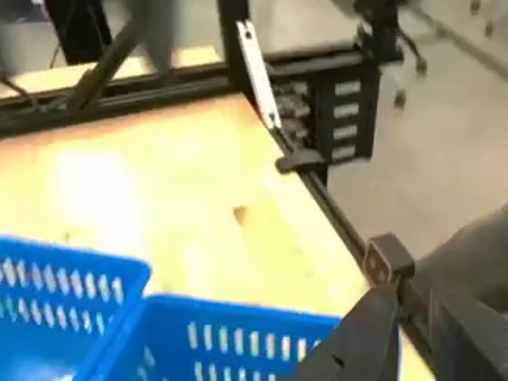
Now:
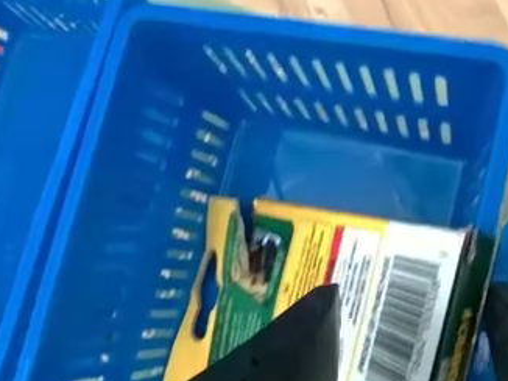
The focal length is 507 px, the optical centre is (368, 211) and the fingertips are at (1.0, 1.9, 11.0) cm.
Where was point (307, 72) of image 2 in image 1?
[245, 344]
